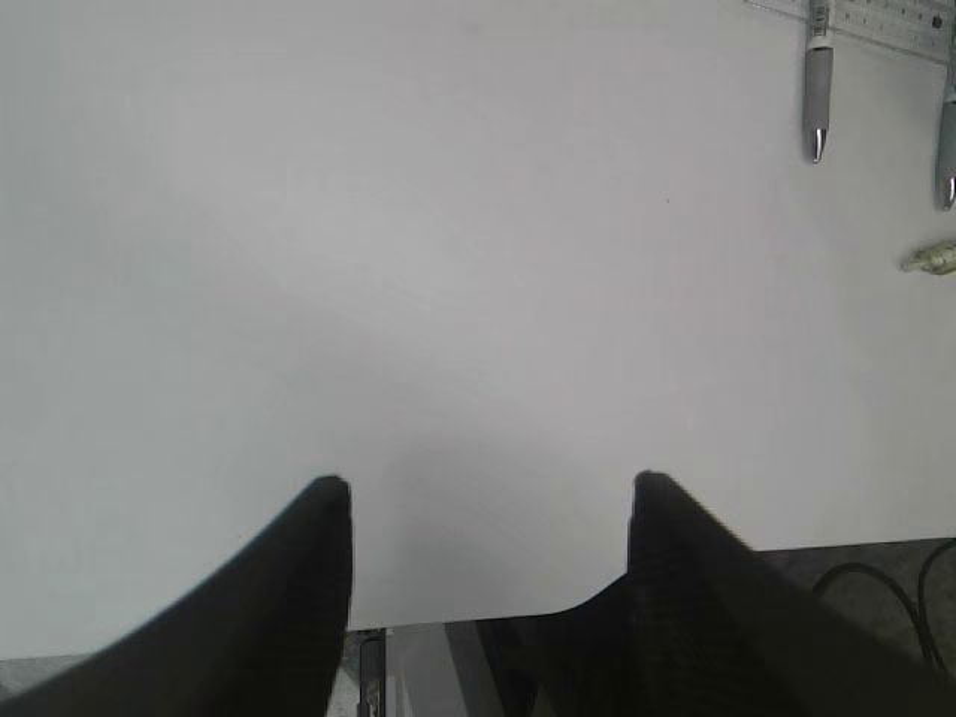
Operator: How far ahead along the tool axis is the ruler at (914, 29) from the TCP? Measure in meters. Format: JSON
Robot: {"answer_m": 0.310}
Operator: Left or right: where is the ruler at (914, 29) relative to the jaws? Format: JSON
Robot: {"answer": "right"}
